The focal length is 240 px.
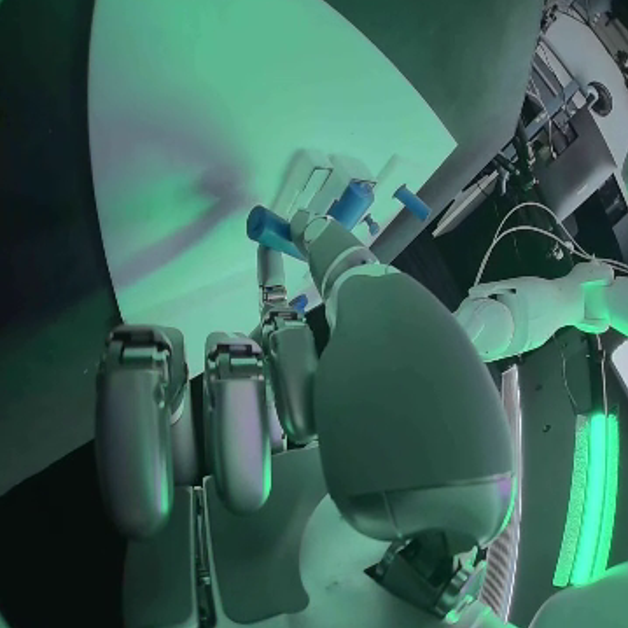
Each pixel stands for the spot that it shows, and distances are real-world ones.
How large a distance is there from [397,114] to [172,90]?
6.10 inches

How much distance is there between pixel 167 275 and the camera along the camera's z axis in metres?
0.134

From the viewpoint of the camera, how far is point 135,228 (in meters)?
0.092

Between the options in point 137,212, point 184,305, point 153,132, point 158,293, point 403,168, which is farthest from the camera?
point 403,168

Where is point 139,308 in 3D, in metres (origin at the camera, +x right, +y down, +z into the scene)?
(-0.120, -0.002, 0.137)

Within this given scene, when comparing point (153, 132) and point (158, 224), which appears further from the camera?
point (158, 224)

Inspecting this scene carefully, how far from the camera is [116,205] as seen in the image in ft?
0.250

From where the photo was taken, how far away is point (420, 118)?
16.6cm

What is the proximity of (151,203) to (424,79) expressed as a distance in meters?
0.189

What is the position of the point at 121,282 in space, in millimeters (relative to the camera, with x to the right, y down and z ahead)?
(-111, -14, 109)

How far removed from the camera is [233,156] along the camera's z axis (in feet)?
0.335

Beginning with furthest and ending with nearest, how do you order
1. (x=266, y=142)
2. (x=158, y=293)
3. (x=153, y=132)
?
(x=158, y=293)
(x=266, y=142)
(x=153, y=132)

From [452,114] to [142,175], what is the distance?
282 millimetres

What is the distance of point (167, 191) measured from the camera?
0.300 feet

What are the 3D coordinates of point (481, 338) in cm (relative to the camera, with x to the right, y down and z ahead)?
(26.0, 3.2, 30.9)

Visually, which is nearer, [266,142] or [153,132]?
[153,132]

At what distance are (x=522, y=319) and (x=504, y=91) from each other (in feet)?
0.960

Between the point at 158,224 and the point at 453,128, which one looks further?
the point at 453,128

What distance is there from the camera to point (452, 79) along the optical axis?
143 mm

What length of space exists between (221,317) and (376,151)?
200mm

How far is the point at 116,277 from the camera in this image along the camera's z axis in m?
0.103

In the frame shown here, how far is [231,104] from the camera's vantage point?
8.0 centimetres
